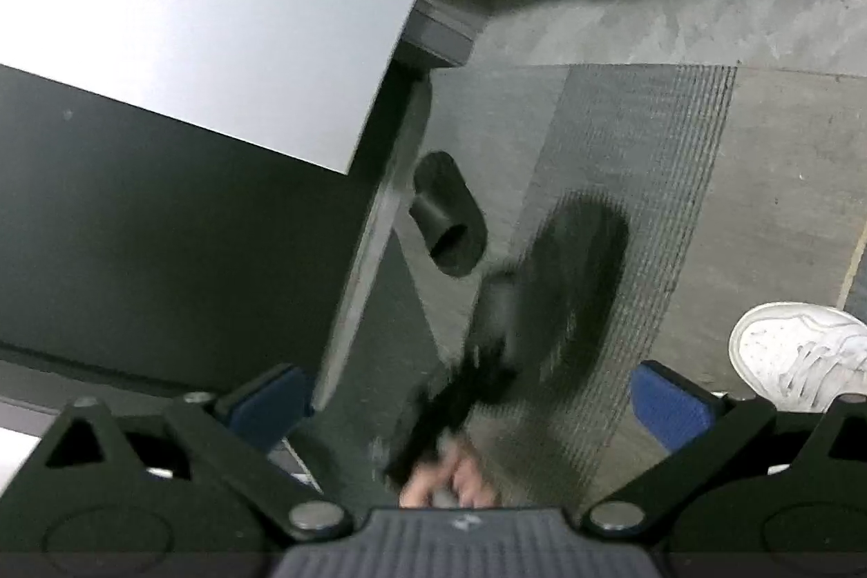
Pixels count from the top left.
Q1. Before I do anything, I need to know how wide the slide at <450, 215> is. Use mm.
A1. 114 millimetres

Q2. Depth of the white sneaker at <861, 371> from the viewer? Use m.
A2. 0.294 metres

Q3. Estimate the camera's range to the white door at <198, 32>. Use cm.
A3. 73.6 centimetres

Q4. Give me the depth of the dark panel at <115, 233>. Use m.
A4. 0.904 metres

